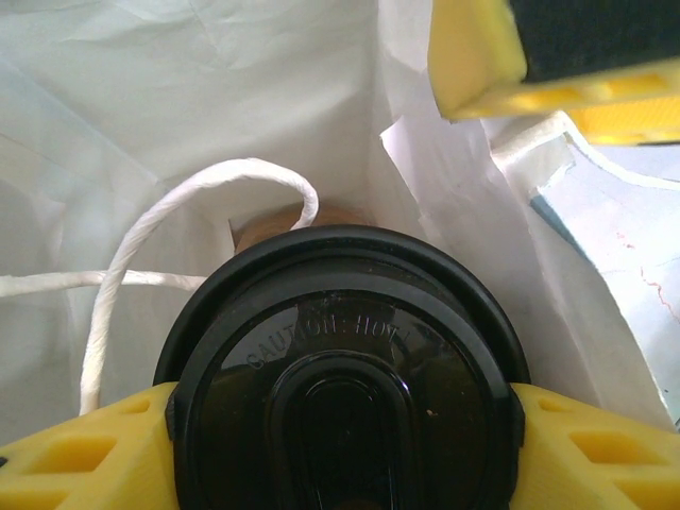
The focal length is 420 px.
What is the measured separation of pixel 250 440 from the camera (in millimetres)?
81

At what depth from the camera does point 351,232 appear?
0.310 feet

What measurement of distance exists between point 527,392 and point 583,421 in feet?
0.04

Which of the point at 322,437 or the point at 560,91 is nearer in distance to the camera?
the point at 560,91

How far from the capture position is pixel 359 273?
82 millimetres

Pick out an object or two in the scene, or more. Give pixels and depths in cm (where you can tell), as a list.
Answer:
- takeout coffee (340, 393): 8.2 cm
- string handle (141, 228)

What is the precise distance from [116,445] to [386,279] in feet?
0.18

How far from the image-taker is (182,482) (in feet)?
0.26

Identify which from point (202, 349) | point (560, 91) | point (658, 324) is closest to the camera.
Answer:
point (560, 91)

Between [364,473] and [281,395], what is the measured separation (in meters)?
0.02

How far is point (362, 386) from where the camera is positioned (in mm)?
82

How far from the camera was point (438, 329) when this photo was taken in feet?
0.27

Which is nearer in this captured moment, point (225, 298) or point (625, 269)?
point (225, 298)

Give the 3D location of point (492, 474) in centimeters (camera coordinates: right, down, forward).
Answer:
(3.0, 4.3, 8.1)

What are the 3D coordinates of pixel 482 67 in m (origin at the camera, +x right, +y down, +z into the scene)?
(0.023, -0.030, 0.067)

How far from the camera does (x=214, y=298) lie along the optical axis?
3.79 inches

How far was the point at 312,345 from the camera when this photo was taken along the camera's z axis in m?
0.08
